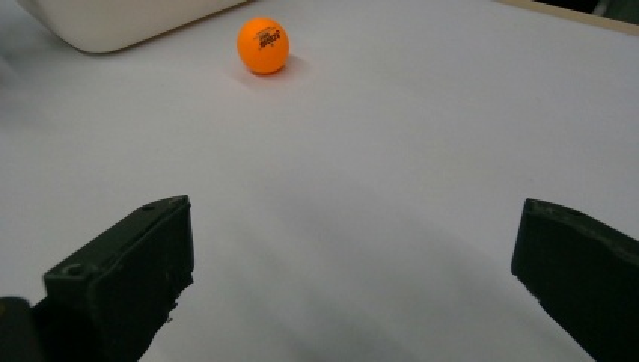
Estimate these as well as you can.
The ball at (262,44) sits 23.4 centimeters from the camera.
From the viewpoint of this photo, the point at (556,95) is 23.1 centimeters away.
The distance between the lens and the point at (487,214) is 16.7 centimeters.
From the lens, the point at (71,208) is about 17.6 centimeters away.
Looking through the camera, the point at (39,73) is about 26.8 centimeters away.
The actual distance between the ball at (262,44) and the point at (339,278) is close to 17.3 centimeters.
